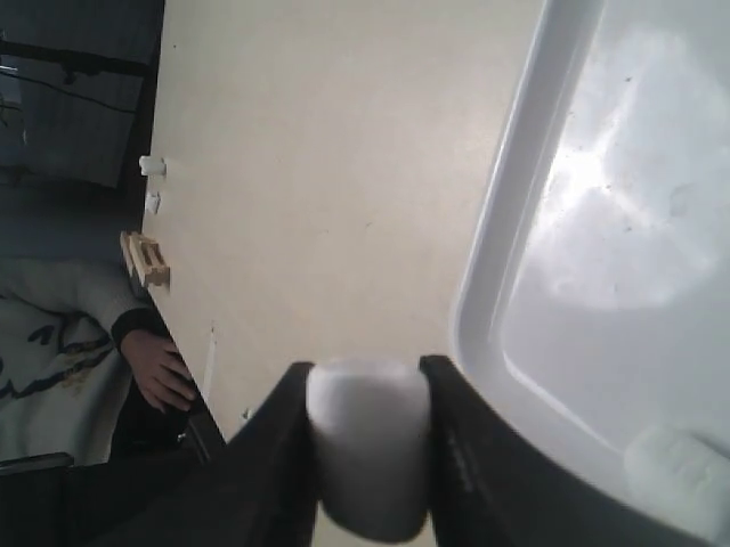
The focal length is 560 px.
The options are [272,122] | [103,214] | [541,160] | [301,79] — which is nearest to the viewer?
[541,160]

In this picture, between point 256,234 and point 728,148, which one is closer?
point 728,148

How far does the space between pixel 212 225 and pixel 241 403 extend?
0.178 m

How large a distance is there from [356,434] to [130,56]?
5.383 feet

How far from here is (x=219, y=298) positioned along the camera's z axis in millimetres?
510

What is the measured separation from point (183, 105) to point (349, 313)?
451 millimetres

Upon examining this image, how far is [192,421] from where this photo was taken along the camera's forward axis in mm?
500

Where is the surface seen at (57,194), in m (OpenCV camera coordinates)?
(-1.000, -0.180, 1.855)

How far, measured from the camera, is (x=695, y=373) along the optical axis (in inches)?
5.89

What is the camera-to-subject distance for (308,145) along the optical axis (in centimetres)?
36.6

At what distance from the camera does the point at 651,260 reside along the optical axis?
161 mm

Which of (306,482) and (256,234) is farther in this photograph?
(256,234)

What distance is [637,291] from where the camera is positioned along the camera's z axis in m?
0.165

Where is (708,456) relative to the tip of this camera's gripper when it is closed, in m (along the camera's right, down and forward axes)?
(0.082, 0.016, 0.017)

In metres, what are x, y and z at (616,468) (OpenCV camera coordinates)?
(0.074, 0.064, 0.166)

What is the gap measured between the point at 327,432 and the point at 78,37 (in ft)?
5.590

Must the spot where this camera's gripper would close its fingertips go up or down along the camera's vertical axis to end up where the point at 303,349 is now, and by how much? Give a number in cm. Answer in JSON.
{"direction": "down", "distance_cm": 3.0}

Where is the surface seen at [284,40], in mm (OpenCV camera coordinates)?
(-57, -151, 408)

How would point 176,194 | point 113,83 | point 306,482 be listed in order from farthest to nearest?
point 113,83
point 176,194
point 306,482

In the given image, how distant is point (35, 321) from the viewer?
1.176 metres

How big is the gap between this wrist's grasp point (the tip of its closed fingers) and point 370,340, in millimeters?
172

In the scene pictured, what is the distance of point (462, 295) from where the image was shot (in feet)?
0.716

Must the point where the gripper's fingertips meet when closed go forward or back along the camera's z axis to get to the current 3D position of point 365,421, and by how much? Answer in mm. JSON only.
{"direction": "back", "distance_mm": 25}

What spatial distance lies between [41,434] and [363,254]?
98.3 centimetres

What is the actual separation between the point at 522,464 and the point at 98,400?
44.48 inches

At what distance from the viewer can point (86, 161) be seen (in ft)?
5.657
